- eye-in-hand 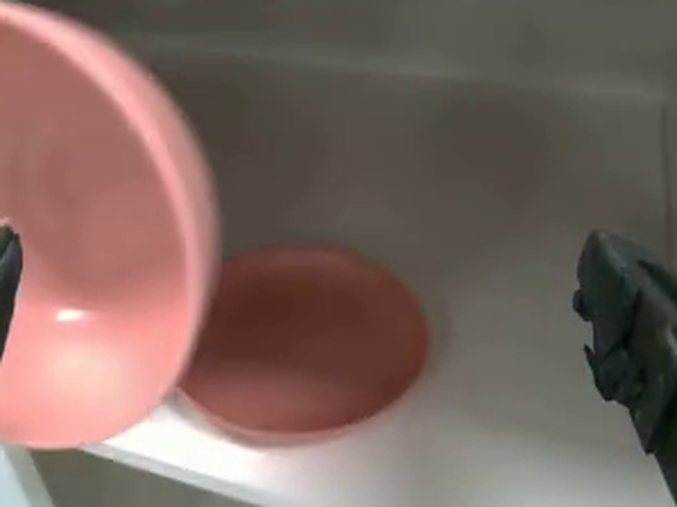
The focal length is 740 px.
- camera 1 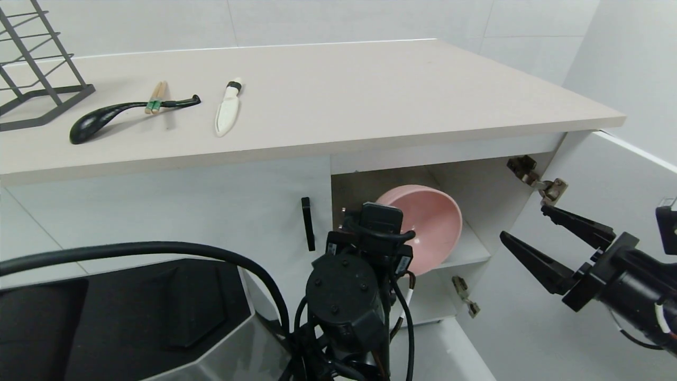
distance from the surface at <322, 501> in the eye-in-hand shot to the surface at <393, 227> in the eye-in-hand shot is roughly 0.229 m
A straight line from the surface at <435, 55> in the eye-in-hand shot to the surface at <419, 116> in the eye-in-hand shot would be 0.091 m long.
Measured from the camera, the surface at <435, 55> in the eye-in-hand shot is 0.719 m away.
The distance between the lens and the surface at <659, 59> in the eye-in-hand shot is 0.699 m.
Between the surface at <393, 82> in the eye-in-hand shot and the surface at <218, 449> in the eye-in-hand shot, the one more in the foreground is the surface at <218, 449> in the eye-in-hand shot.
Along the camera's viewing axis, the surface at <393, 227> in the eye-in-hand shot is 0.552 m out.
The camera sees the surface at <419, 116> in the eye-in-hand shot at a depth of 0.662 m.
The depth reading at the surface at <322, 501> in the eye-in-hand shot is 0.385 m.
